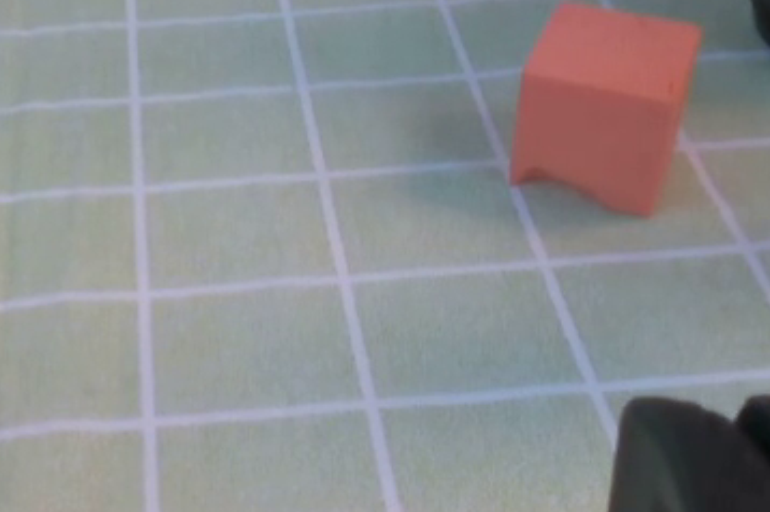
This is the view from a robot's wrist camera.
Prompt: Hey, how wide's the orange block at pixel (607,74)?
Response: 3.7 cm

